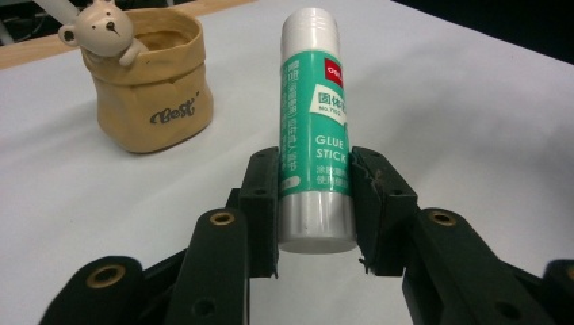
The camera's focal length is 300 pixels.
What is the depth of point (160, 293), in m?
0.07
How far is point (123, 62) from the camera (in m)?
0.17
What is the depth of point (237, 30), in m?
0.37
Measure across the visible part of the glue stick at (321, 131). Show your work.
Actual size ~ 1.9 cm
Edge pixels: (280, 131), (345, 131)
Apparent size = 345 - 280 = 65 px
